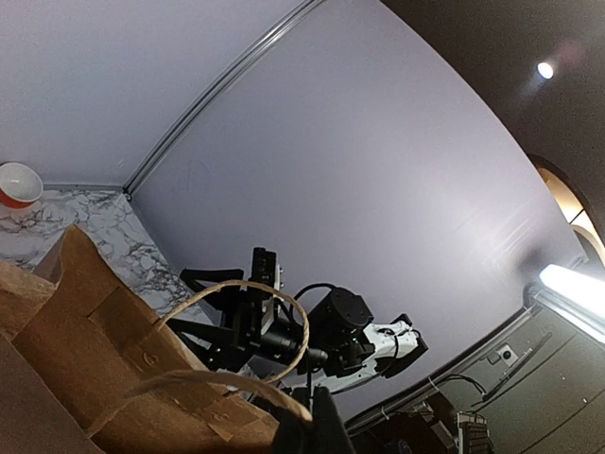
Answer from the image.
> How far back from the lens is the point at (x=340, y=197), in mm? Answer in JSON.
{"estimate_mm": 799}
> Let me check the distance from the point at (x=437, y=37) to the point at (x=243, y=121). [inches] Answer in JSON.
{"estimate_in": 86.0}
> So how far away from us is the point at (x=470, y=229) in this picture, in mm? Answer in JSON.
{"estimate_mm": 731}
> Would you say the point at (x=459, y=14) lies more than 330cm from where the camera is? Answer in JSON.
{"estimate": false}
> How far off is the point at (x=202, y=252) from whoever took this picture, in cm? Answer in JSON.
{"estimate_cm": 89.9}
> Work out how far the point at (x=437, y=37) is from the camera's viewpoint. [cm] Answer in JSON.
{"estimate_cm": 211.8}
